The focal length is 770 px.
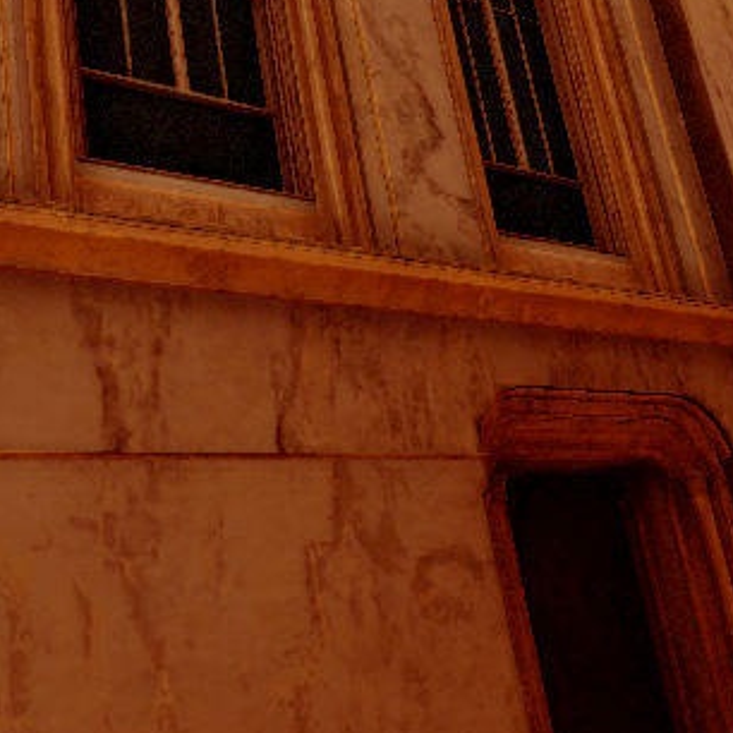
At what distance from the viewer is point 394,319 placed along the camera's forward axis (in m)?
3.74

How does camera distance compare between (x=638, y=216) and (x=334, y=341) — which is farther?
(x=638, y=216)

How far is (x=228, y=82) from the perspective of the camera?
4.53m

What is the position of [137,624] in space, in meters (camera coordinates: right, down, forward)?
(-0.81, 0.92, 2.60)

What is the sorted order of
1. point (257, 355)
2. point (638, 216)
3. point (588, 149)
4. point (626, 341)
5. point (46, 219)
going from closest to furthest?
point (46, 219) → point (257, 355) → point (626, 341) → point (638, 216) → point (588, 149)

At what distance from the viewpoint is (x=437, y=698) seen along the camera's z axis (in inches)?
117

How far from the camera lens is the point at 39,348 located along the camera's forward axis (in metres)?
2.92

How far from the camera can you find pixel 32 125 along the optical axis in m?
3.38

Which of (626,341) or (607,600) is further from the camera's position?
(607,600)

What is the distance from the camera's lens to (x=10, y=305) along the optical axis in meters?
2.94

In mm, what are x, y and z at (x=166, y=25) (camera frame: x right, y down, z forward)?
(-1044, -1718, 4500)

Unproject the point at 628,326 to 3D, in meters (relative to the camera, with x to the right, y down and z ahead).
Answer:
(1.49, -0.18, 4.43)

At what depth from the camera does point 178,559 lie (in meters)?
2.77

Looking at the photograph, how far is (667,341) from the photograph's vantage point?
4.61 m

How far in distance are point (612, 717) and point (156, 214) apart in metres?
4.49

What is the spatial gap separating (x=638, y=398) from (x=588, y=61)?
2713mm

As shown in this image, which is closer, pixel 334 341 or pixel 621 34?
pixel 334 341

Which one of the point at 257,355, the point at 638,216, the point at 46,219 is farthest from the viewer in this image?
the point at 638,216

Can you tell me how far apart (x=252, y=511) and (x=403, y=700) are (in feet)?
3.20

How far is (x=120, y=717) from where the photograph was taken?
2435mm

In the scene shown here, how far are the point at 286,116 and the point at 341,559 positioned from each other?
8.24 ft

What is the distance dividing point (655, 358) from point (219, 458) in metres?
2.72

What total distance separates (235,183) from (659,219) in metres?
2.76
